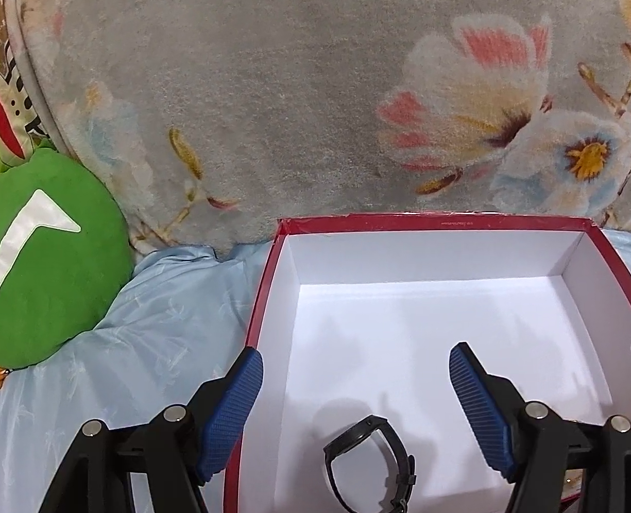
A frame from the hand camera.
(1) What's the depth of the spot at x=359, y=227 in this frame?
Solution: 28.5 centimetres
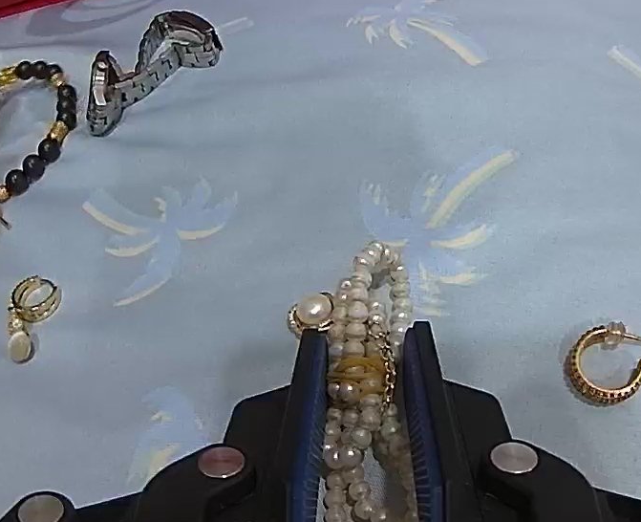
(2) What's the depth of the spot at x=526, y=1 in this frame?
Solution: 19.8 centimetres
